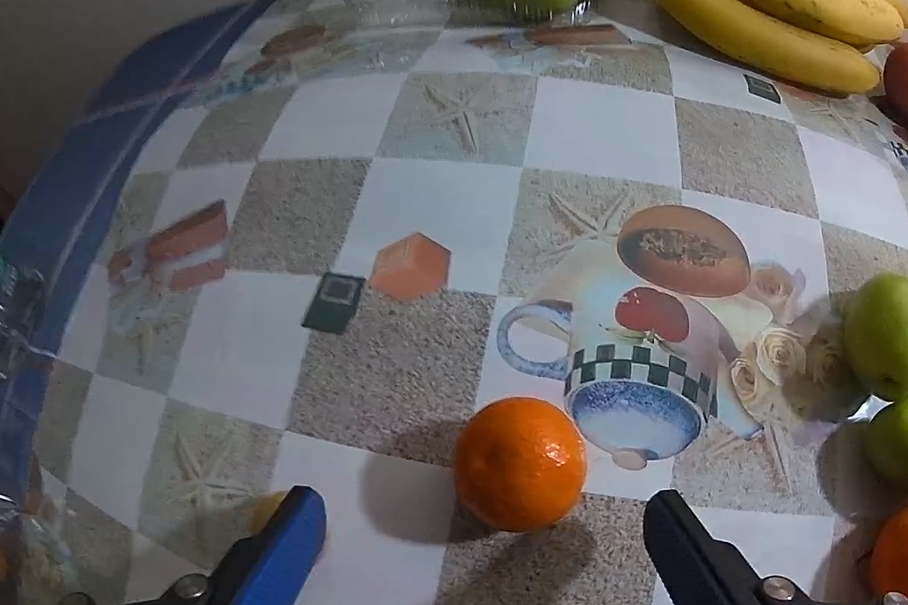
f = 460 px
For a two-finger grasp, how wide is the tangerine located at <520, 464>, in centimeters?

About 3.5 cm, judging by the image.

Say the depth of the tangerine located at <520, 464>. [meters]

Approximately 0.112 m.

